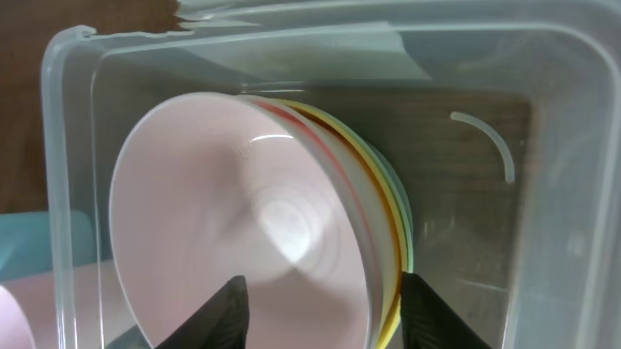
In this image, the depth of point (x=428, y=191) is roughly 6.5 inches.
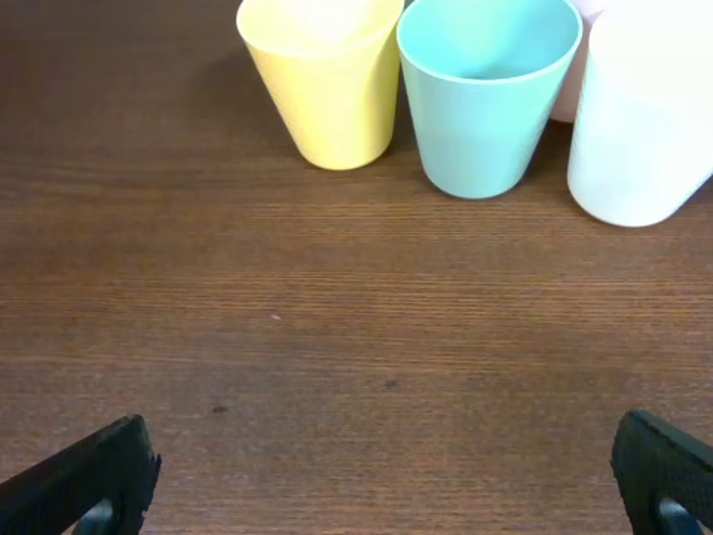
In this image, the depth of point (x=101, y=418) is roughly 8.8 inches.
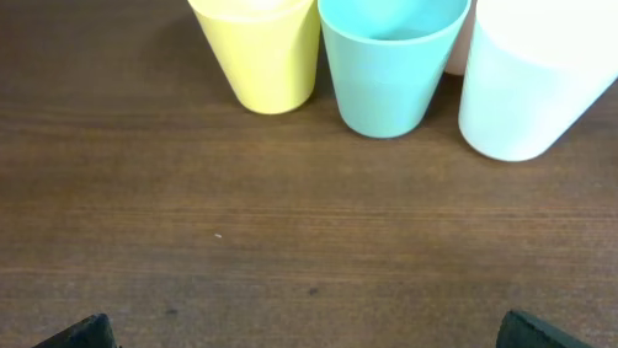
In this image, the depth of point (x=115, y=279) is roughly 8.8 inches.
